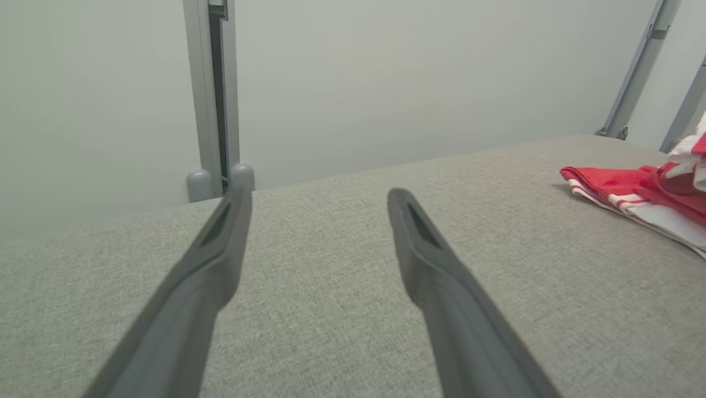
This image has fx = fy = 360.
depth to the upright grey post at (214, 67):
506 mm
estimated depth of the pale wall at (447, 31):
646 mm
the spot at pixel (656, 377) observed depth:
181 mm
the spot at pixel (140, 102) distance from lens:
474 mm
depth of the spot at pixel (171, 359):
60 mm
the spot at pixel (476, 6)/the spot at pixel (217, 384) farther from lens:
the spot at pixel (476, 6)
Distance (the upright grey post at (214, 67), the pale wall at (447, 31)):
418 mm
